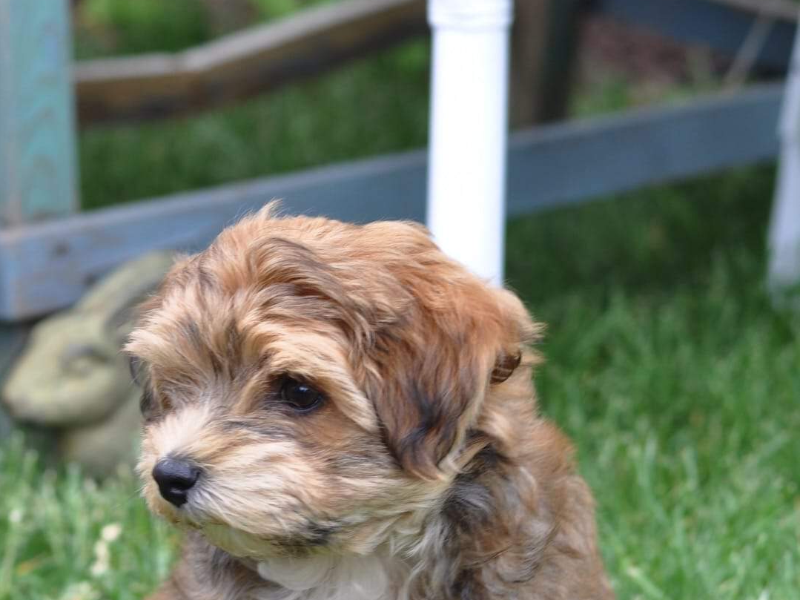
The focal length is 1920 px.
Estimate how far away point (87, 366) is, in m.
3.02
